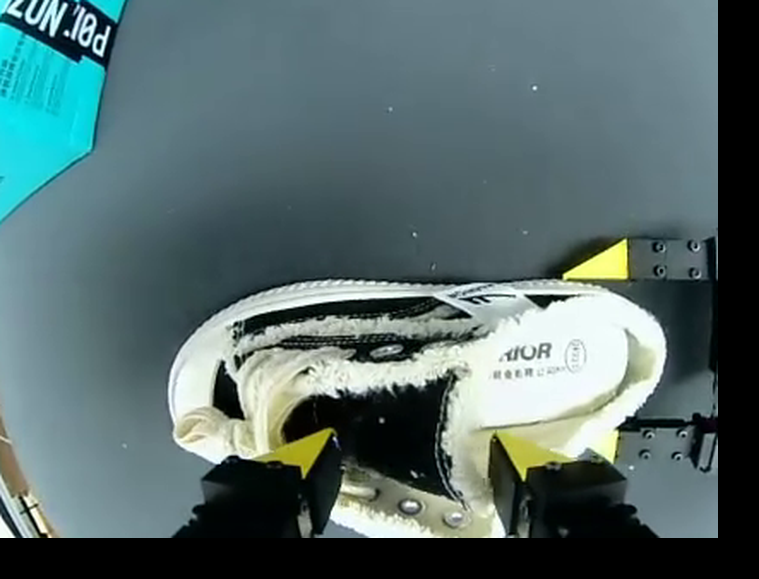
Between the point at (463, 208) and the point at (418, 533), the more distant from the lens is the point at (463, 208).
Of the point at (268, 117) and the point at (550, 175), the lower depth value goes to the point at (550, 175).
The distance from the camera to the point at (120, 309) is 23.2 cm.
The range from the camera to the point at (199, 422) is 13.8 cm.
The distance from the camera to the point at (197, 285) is 21.8 cm.
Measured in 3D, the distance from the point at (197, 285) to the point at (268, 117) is 11.3 cm.
